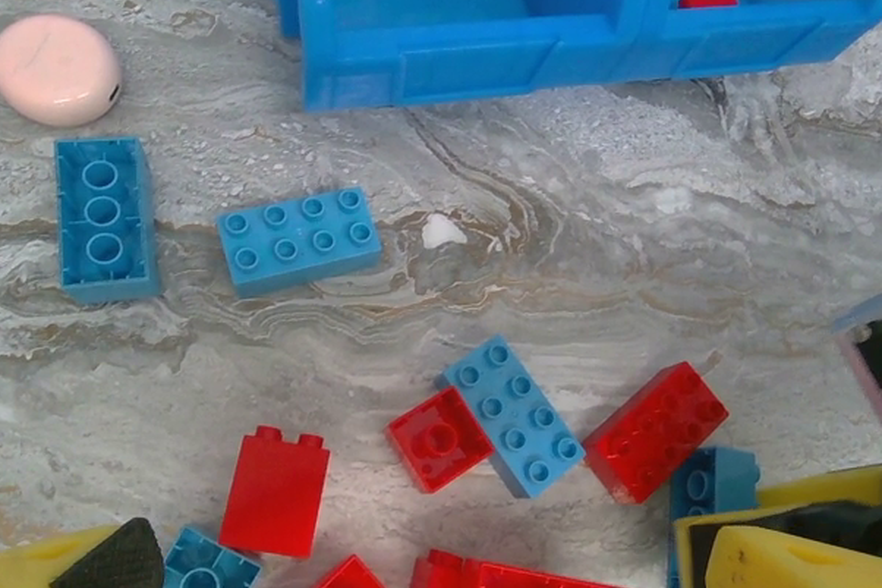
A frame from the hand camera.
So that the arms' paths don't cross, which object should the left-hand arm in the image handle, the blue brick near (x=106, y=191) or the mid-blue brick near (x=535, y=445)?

The blue brick.

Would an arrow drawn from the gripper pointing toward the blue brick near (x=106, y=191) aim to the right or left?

Left.

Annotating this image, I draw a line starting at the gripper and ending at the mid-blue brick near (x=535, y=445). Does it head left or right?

Right.

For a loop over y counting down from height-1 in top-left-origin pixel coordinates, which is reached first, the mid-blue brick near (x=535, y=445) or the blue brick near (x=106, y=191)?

The mid-blue brick.

